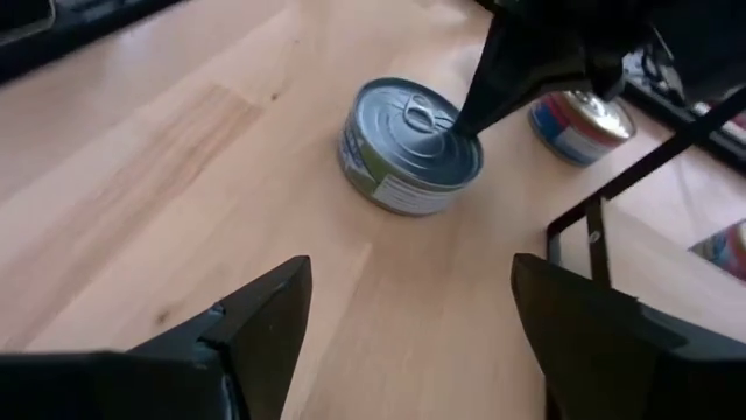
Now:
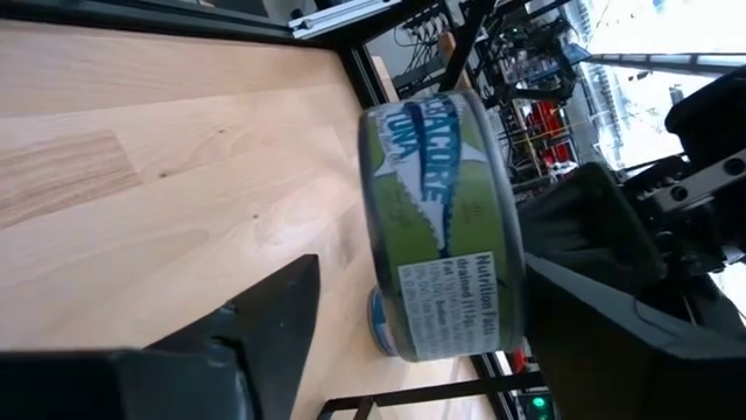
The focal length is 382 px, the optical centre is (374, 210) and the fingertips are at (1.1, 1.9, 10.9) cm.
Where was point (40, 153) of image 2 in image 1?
[177, 121]
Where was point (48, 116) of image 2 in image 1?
[164, 92]
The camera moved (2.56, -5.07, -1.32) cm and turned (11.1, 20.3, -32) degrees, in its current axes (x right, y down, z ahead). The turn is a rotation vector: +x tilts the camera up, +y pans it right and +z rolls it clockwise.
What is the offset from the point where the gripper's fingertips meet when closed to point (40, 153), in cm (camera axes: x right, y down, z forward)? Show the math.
Match in image 1: (177, 121)
Lens distortion: small
Corrected for the turn = (177, 121) rotated by (-11.1, -20.3, 32) degrees = (69, 32)
Disparity in y = 32 − 153 = -121 px
Pixels from centre = 32 − 210 = -178 px
Depth = (focal length × move down − pixels from centre × move ahead) / disparity = (382 × (-5.07) − (-178) × (-1.32)) / (-121) = (-1936.74 − 234.96) / (-121) = -2171.7 / (-121) = 17.9 cm
Right of the camera ≈ -15.9 cm
Down from the camera ≈ -2.7 cm
From the fingertips = (right, down, depth) − fingertips = (-15.9, -2.7, 17.9) − (1.1, 1.9, 10.9) = (-17.0, -4.6, 7.0) cm
If I closed now, would that point be between the fingertips? no
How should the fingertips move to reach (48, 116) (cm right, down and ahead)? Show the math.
Match in image 1: (164, 92)
Lens distortion: small
Corrected for the turn = (164, 92) rotated by (-11.1, -20.3, 32) degrees = (77, -2)
Disparity in y = -2 − 116 = -118 px
Pixels from centre = -2 − 210 = -212 px
Depth = (focal length × move down − pixels from centre × move ahead) / disparity = (382 × (-5.07) − (-212) × (-1.32)) / (-118) = (-1936.74 − 279.84) / (-118) = -2216.58 / (-118) = 18.8 cm
Right of the camera ≈ -16.3 cm
Down from the camera ≈ -4.7 cm
From the fingertips = (right, down, depth) − fingertips = (-16.3, -4.7, 18.8) − (1.1, 1.9, 10.9) = (-17.4, -6.6, 7.9) cm
If I closed now, would that point be between the fingertips? no
